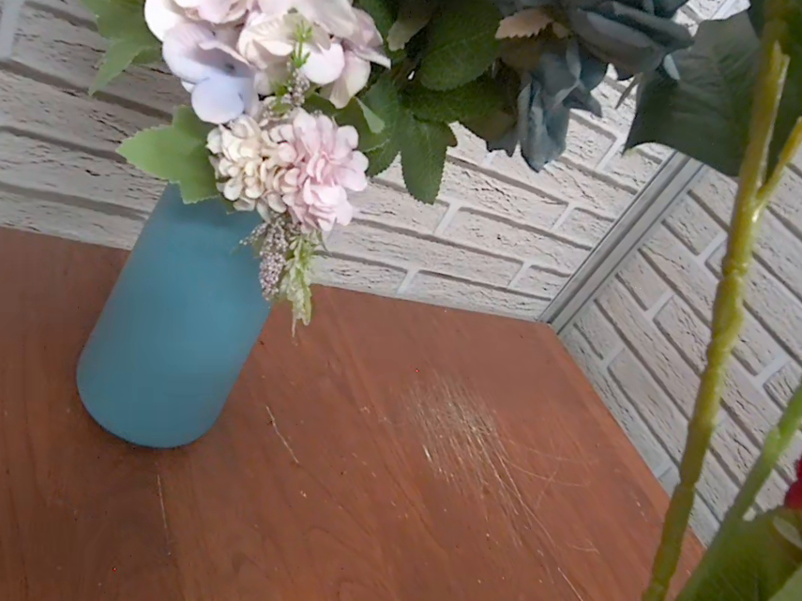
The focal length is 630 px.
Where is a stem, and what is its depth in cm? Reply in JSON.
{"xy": [742, 233], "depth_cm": 21.0}
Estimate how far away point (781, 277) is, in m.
0.721
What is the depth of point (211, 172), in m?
0.264
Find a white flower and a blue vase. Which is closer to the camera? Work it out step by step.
White flower: pixel (217, 77), depth ≈ 23.9 cm
Blue vase: pixel (186, 311), depth ≈ 36.2 cm
Compare the depths: 23.9 < 36.2
Closer to the camera: white flower
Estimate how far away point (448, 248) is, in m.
0.763
